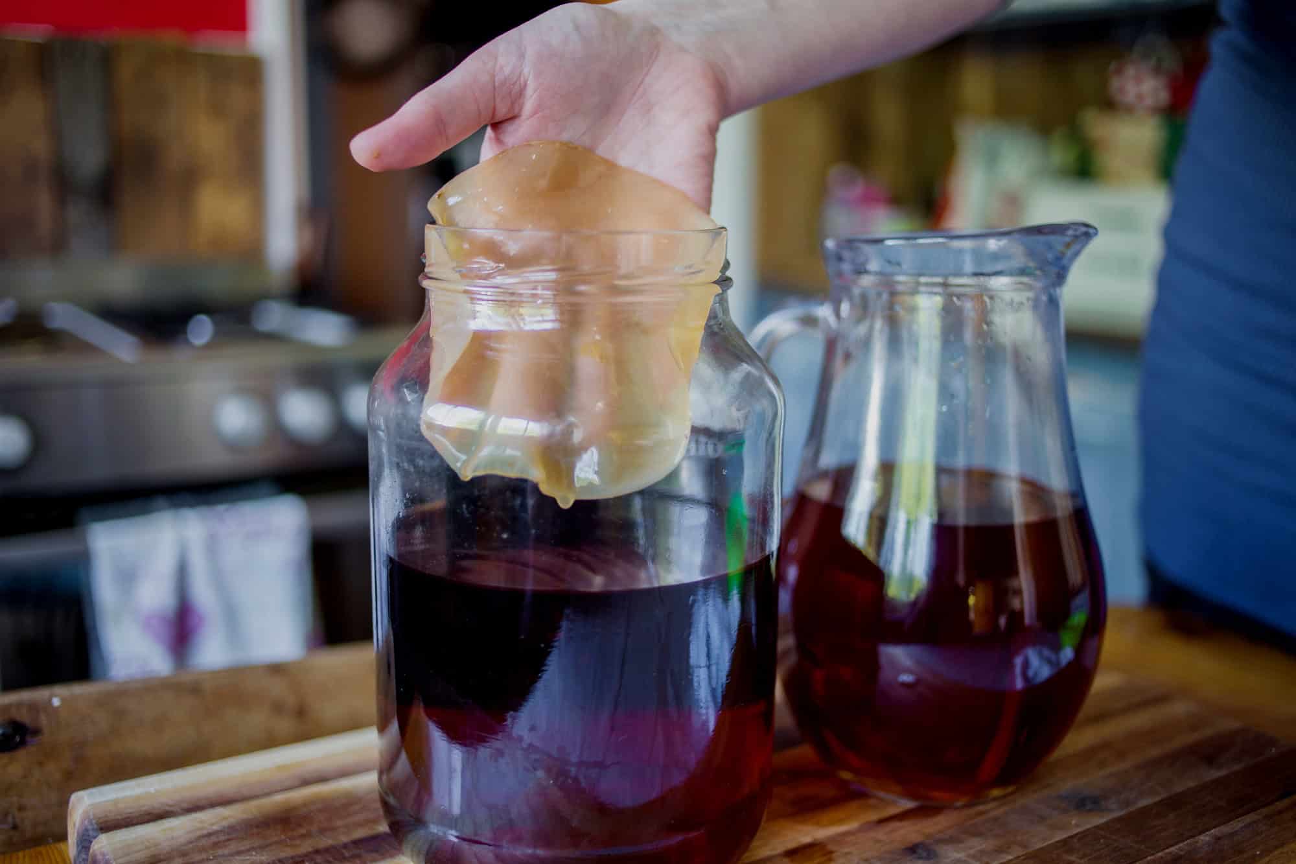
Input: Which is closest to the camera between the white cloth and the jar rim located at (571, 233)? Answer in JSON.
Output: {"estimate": "jar rim"}
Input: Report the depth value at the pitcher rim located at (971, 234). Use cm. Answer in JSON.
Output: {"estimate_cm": 75.2}
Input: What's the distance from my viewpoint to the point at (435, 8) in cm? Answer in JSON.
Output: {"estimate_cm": 261.6}
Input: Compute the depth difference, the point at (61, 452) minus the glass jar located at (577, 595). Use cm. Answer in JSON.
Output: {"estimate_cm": 116.9}
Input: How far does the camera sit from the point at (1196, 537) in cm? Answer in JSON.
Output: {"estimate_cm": 114.5}
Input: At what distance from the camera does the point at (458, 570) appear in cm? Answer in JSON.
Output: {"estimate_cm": 70.6}
